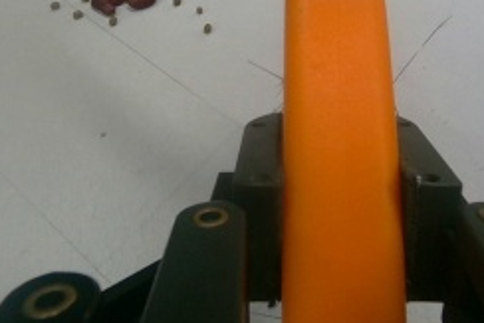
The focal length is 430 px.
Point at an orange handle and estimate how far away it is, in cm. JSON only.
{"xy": [344, 290], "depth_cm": 7.6}
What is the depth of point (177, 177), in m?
0.206
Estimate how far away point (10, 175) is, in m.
0.204
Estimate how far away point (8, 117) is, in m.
0.220
